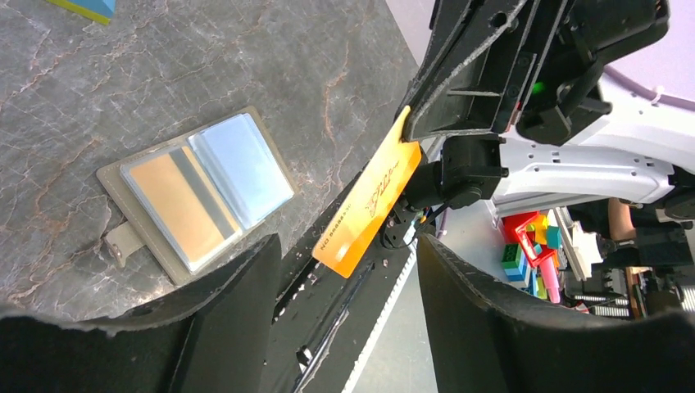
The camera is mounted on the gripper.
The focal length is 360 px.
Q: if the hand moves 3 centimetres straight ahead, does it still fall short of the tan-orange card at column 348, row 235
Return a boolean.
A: False
